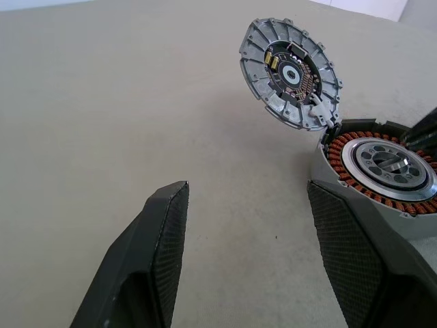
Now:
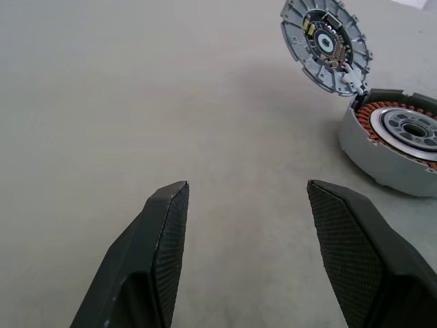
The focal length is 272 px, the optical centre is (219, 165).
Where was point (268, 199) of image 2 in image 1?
[232, 254]
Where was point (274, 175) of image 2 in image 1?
[240, 224]
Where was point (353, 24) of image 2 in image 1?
[319, 52]
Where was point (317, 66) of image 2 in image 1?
[281, 102]
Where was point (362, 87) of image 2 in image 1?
[332, 119]
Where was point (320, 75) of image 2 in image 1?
[285, 112]
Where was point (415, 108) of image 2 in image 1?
[389, 138]
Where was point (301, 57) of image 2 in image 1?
[263, 94]
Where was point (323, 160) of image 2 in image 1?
[294, 201]
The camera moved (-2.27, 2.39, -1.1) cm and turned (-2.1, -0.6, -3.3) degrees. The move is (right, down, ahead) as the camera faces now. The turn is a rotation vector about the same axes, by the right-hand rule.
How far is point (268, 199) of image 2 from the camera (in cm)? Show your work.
In image 1: (232, 254)
Lens distortion: small
Corrected for the turn = (232, 254) rotated by (2.1, 0.6, 3.3) degrees = (230, 244)
Parallax in y = 244 - 199 = 45 px
Pixels from centre = 244 - 165 = 79 px
Depth = (focal length · move down - pixels from centre · move ahead) / parallax = (272 · 2.39 - 79 · (-1.1)) / 45 = (650.08 - (-86.9)) / 45 = 736.98 / 45 = 16.4 cm
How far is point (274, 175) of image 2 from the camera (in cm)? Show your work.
In image 1: (240, 224)
Lens distortion: small
Corrected for the turn = (240, 224) rotated by (2.1, 0.6, 3.3) degrees = (240, 215)
Parallax in y = 215 - 175 = 40 px
Pixels from centre = 215 - 165 = 50 px
Depth = (focal length · move down - pixels from centre · move ahead) / parallax = (272 · 2.39 - 50 · (-1.1)) / 40 = (650.08 - (-55)) / 40 = 705.08 / 40 = 17.6 cm
